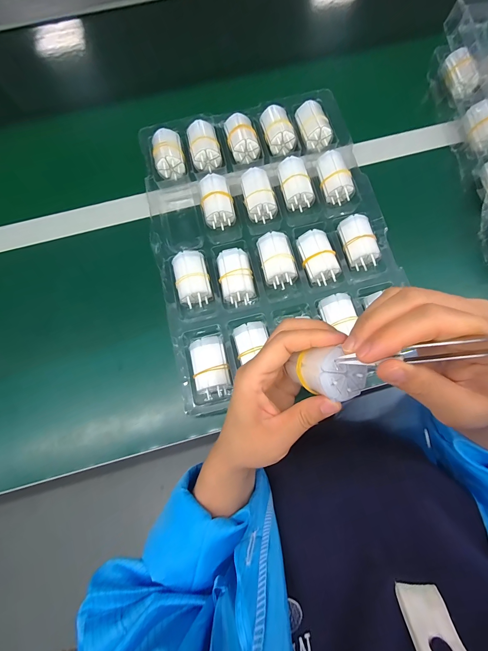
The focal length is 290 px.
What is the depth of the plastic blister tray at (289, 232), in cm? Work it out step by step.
Endpoints: (159, 126), (219, 414)
True size: about 36.8 cm
Size in the image = sqrt((219 - 159)^2 + (414 - 126)^2) = 294 px
Distance from the camera = focal length * true size / size in the image = 290 * 36.8 / 294 = 36.3 cm
